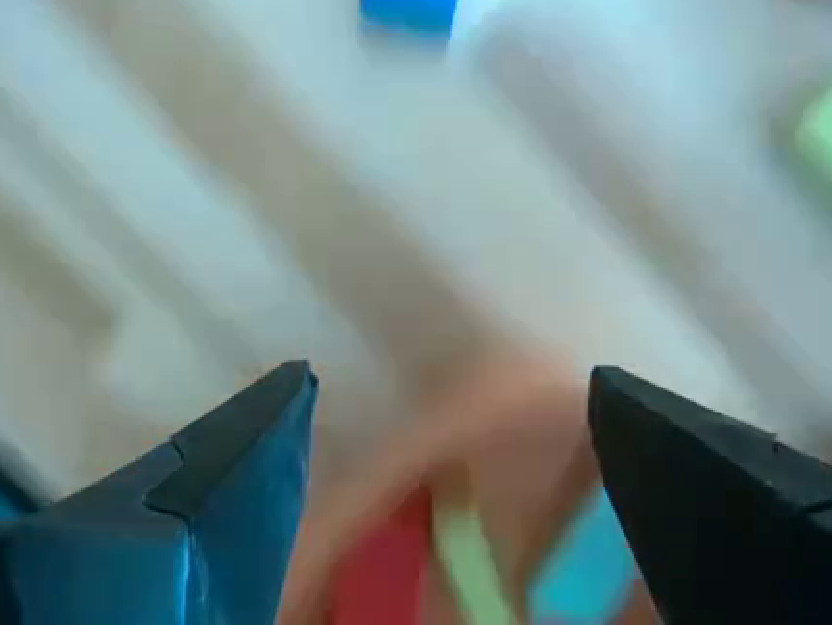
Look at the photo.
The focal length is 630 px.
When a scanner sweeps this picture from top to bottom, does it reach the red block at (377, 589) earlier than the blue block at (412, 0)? No.
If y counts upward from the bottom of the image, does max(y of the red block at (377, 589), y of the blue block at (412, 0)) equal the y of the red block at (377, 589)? No.
